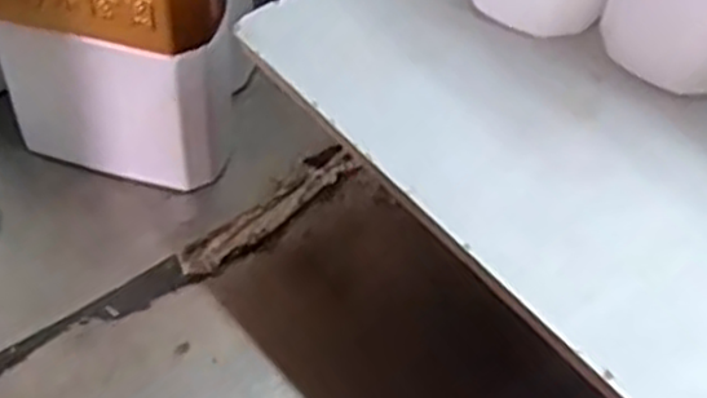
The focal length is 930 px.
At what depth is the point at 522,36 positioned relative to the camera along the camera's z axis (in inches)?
14.16

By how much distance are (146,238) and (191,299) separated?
0.043 metres

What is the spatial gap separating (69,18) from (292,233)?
0.144 m

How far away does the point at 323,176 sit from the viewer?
0.469 metres

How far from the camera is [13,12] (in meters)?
0.393

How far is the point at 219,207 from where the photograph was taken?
1.501 feet

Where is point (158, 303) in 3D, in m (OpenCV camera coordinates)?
(-0.090, 0.048, 0.421)

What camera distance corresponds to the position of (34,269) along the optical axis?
0.426 m

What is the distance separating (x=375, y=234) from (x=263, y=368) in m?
0.085

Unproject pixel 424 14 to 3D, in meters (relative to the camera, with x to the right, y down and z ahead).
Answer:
(0.026, -0.070, 0.364)

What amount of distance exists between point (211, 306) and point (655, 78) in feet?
0.678

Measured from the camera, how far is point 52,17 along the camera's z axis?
1.282 ft

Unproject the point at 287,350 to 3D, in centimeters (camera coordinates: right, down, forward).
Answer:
(-3.1, 7.0, 42.7)

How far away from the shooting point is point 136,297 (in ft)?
1.380

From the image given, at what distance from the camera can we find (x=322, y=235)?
1.461ft

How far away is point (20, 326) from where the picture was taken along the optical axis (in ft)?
1.323
